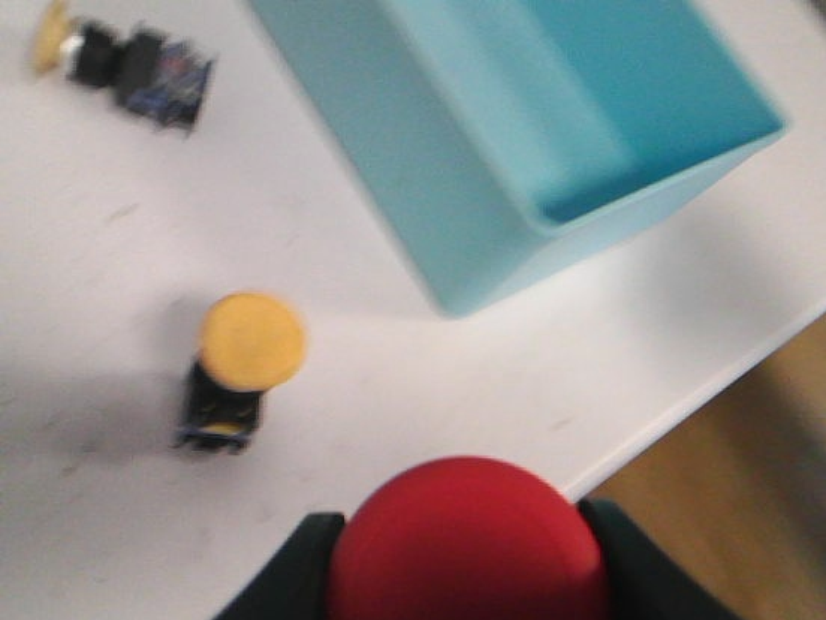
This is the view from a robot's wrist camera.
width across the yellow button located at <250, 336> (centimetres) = 3.7
